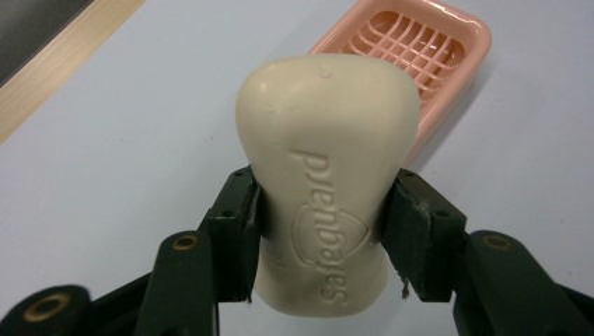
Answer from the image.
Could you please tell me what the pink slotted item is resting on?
A pale, flat surface
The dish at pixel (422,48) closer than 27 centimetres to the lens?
Yep
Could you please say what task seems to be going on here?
The gripper seems to be moving a bar of soap, perhaps to or from the soap dish.
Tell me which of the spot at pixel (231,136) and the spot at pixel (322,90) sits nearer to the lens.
spot at pixel (322,90)
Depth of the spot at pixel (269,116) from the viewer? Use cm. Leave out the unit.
7.4
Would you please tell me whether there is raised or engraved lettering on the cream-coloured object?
Yes, there is
